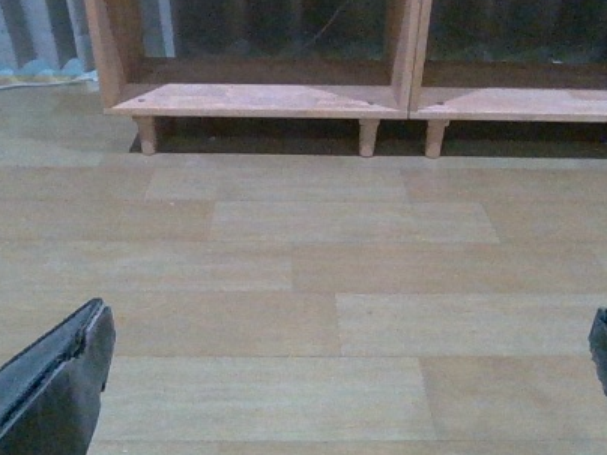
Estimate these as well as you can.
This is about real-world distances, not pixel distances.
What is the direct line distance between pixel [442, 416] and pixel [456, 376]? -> ~68 mm
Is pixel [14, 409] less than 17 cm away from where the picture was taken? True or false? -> True.
